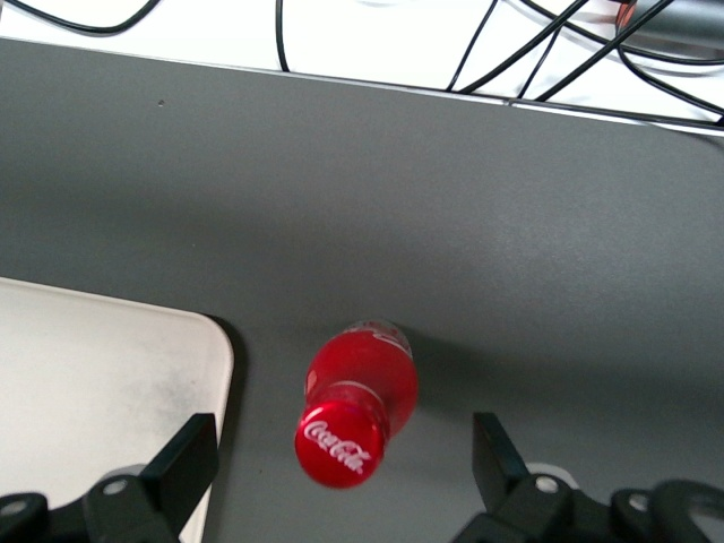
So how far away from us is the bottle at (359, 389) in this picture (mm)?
132 mm
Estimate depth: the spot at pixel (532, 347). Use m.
0.306 m
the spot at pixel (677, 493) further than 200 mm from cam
no
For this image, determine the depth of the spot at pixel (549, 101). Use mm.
319 mm
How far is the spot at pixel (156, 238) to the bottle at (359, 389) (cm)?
25.2 cm
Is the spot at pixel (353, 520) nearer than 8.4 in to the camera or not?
no
